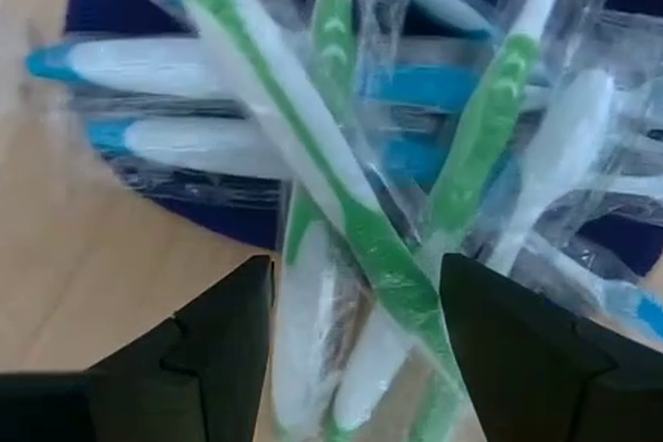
Give the lateral move that would center the gripper on the toothbrush located at column 253, row 56. Give it in centimeters. left: 2.2 centimeters
In the image, to point at the toothbrush located at column 253, row 56, up or down for the end effector? up
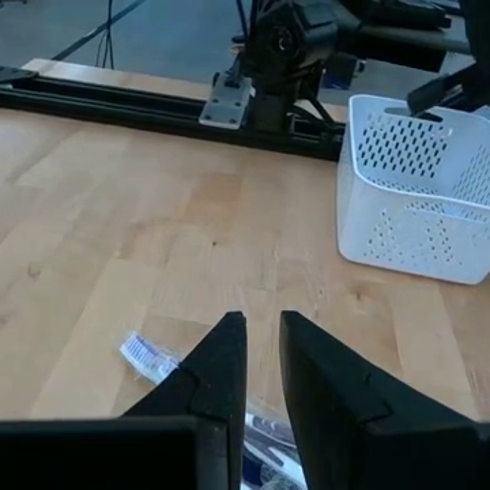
Give the lateral move that would center the gripper on the white basket located at column 440, row 203. Give it in centimeters. right: 15.4 centimeters
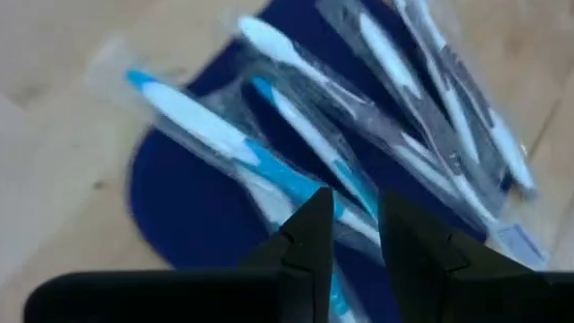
Give the lateral move that would center the gripper on the toothbrush located at column 210, row 129. Give it in centimeters. left: 6.2 centimeters
